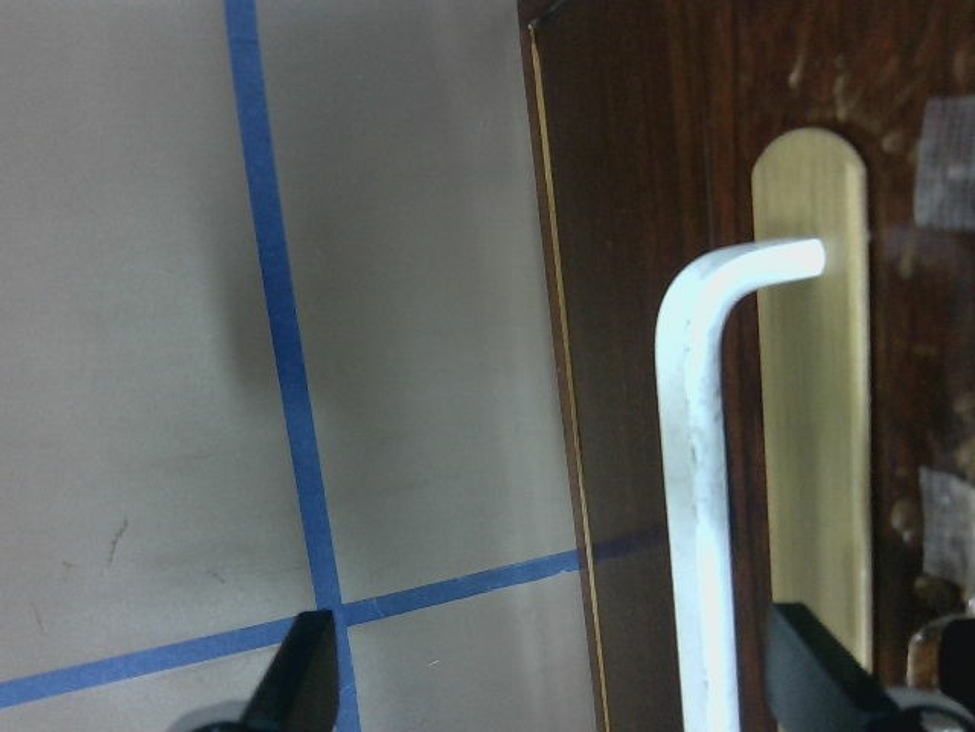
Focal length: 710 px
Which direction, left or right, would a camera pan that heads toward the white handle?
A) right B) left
A
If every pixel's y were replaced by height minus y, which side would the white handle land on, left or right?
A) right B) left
A
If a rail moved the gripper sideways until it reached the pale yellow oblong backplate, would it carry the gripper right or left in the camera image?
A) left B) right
B
